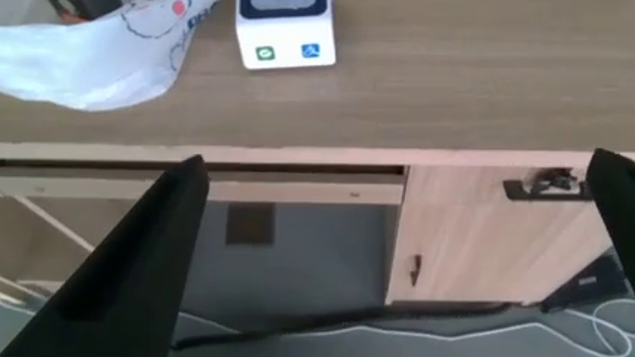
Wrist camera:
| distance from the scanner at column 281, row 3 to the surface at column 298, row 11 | 0.02 metres |
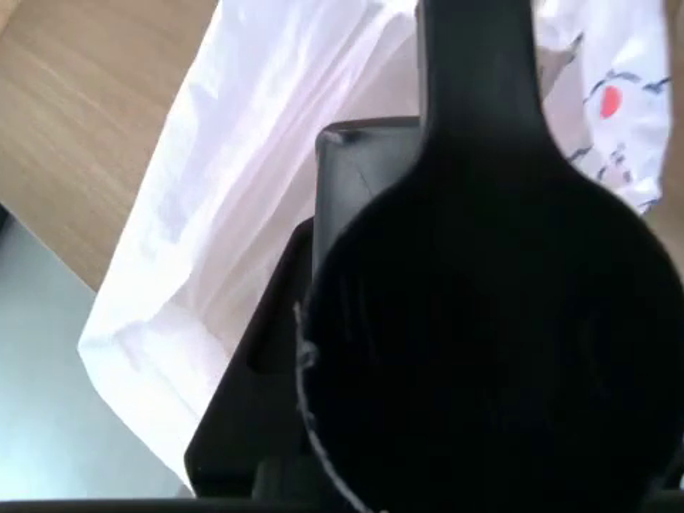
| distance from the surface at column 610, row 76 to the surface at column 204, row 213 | 0.20 metres |
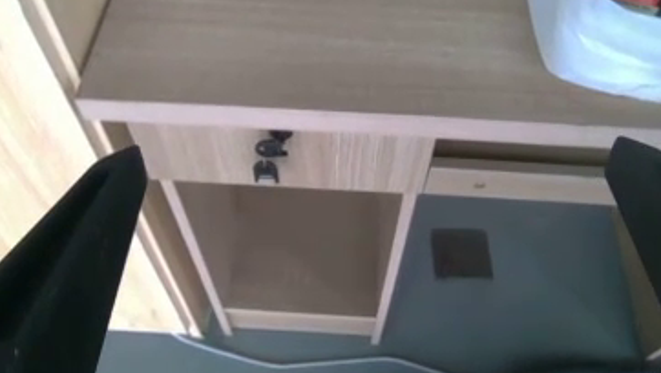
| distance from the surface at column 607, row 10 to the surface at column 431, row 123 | 0.16 metres |
